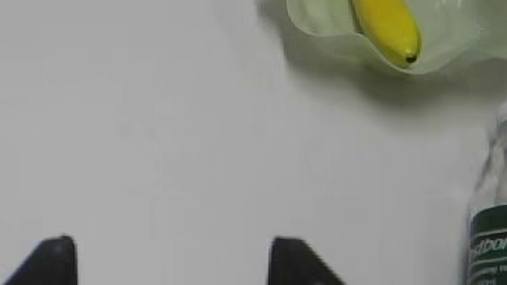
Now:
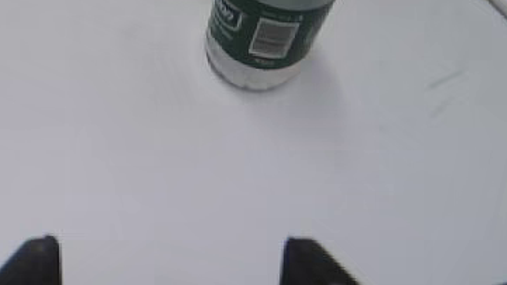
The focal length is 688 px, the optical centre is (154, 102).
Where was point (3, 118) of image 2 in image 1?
[183, 208]
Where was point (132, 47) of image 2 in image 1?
[310, 162]
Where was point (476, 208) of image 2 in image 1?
out of view
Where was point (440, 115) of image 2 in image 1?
out of view
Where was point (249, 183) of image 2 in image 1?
out of view
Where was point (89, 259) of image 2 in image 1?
out of view
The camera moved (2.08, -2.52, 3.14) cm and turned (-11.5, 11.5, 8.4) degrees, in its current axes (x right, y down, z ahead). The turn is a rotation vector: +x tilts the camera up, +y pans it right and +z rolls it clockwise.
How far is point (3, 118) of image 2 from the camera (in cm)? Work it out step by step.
Same point in image 1: (183, 208)
Lens distortion: small
Corrected for the turn = (183, 208) rotated by (11.5, -11.5, -8.4) degrees = (50, 74)
Parallax in x = 50 - 3 = 47 px
Pixels from centre = 50 - 154 = -104 px
Depth = (focal length * move right - pixels from centre * move ahead) / parallax = (688 * 2.08 - (-104) * 3.14) / 47 = (1431.04 - (-326.56)) / 47 = 1757.6 / 47 = 37.4 cm
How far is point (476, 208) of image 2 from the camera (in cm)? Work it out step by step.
Same point in image 1: out of view, so can't triangulate
Depth by eye ~ 37.7 cm
